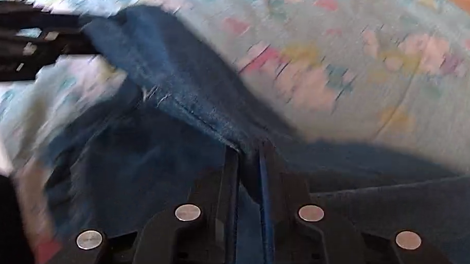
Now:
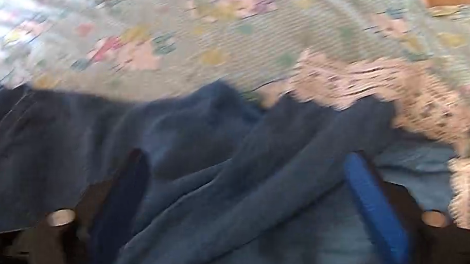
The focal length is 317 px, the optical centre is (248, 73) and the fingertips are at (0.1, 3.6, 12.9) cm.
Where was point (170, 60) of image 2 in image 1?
[347, 105]
